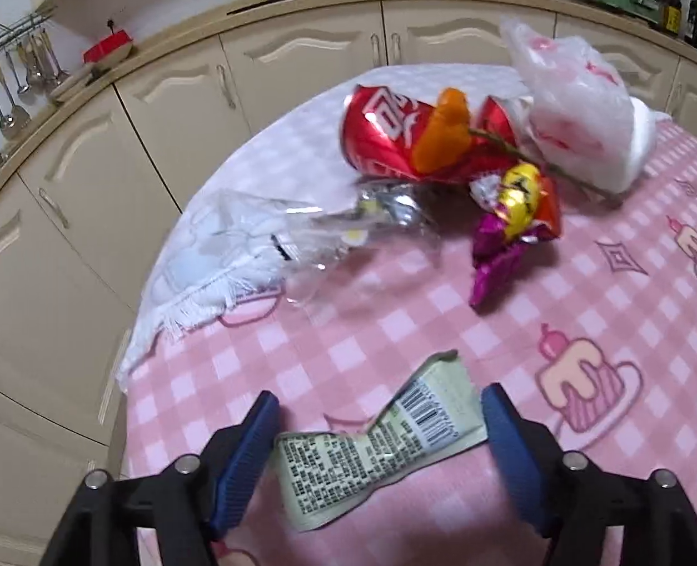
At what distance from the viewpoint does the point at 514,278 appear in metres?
0.141

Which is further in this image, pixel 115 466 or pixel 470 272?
pixel 115 466

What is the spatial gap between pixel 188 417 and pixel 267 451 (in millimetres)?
50

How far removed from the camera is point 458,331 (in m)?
0.131

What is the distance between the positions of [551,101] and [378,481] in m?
0.178

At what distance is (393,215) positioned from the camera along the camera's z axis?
0.500ft

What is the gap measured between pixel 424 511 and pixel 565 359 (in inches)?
3.16

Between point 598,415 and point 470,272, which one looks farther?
point 470,272

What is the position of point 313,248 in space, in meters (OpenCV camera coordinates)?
(-0.015, -0.015, 0.147)

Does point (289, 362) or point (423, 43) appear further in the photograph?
point (423, 43)

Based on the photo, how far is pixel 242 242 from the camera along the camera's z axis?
7.16 inches

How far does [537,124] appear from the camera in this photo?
5.81 inches

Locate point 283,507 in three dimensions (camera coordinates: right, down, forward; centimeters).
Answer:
(-2.5, 7.8, 10.0)

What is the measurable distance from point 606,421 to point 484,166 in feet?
0.389

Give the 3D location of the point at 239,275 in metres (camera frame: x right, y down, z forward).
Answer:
(-0.055, -0.004, 0.166)

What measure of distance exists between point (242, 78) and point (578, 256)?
0.903m

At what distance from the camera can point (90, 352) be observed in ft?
2.425

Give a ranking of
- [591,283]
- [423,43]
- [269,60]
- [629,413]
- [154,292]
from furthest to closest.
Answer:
[269,60], [423,43], [154,292], [591,283], [629,413]

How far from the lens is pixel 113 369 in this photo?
82.1 centimetres

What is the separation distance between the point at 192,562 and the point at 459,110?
0.159 meters

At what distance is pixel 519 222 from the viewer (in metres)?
0.117

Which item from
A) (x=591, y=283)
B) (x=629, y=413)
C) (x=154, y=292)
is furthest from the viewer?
(x=154, y=292)

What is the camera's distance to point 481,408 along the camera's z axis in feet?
0.347
